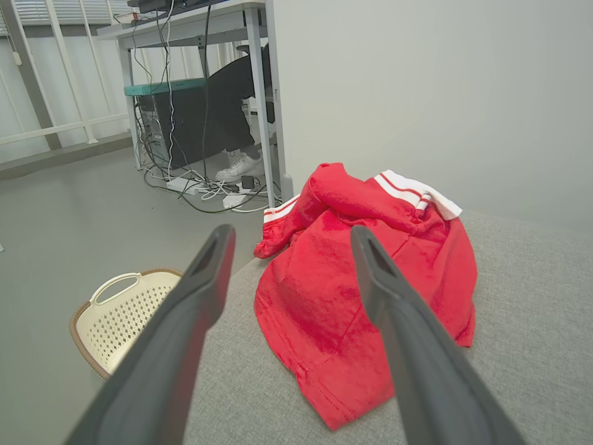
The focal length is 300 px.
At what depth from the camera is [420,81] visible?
66.2cm

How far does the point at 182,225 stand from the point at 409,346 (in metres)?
1.394

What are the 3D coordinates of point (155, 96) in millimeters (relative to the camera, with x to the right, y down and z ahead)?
(-761, -677, 1606)

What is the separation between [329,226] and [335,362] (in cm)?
12.8

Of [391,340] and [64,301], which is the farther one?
[64,301]

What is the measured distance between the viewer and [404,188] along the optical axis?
0.347 m

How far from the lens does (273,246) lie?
1.211ft

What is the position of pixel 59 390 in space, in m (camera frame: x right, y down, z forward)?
(-0.588, 0.418, 0.738)

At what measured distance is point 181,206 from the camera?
1512 millimetres

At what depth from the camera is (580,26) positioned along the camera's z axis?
1.556ft

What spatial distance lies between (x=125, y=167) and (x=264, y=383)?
2.352m

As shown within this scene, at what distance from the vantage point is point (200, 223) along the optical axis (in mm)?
1348

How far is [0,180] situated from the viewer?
217.4cm

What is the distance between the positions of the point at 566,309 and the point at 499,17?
560 mm

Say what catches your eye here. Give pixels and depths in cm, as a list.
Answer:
- garment [334,290]: 25.4 cm

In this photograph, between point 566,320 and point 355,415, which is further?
point 566,320

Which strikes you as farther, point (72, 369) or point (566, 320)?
point (72, 369)

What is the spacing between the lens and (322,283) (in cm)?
26.1
